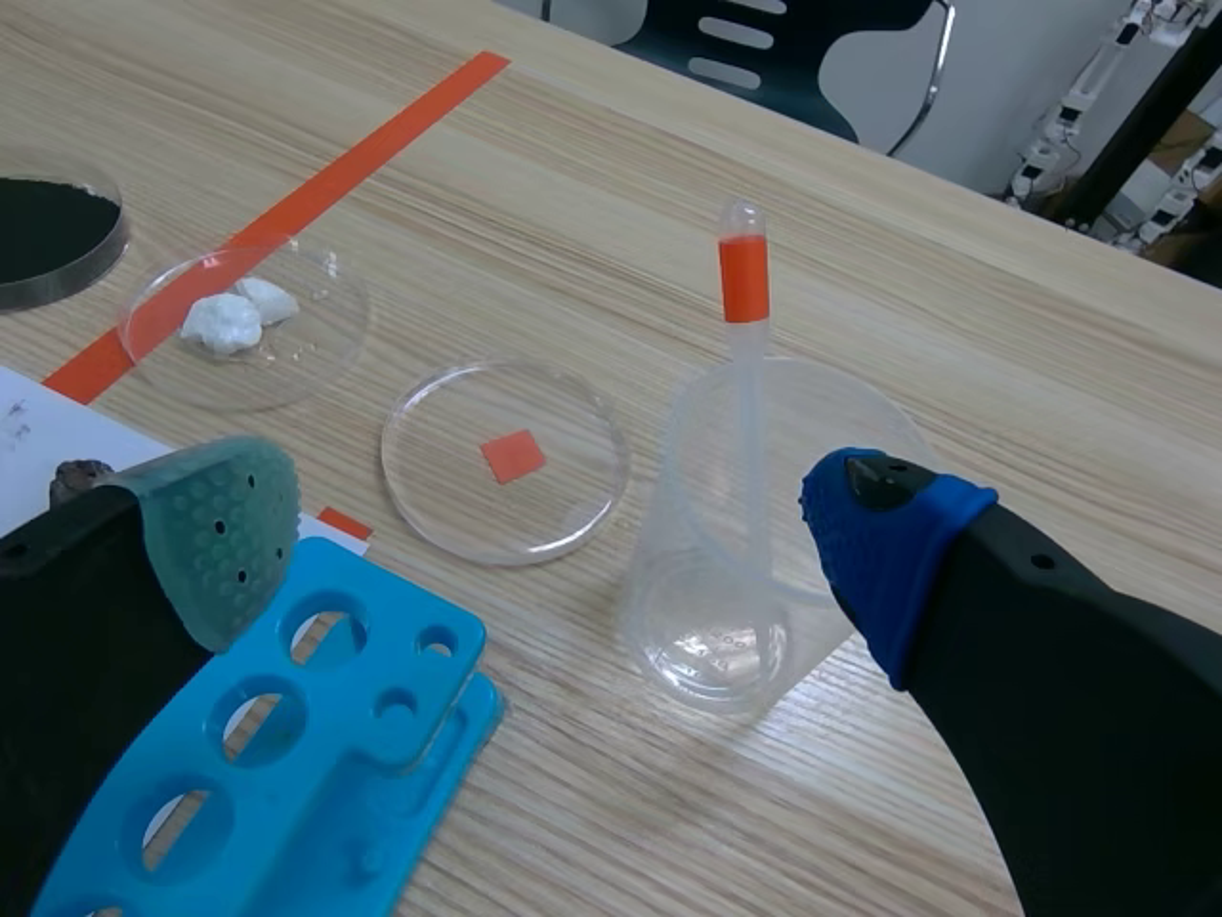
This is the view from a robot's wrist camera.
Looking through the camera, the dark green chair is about 107.6 centimeters away.
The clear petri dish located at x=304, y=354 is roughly 9.2 centimeters across.
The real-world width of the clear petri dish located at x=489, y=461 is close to 9.3 centimeters.
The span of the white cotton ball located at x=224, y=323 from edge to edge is 2.8 centimeters.
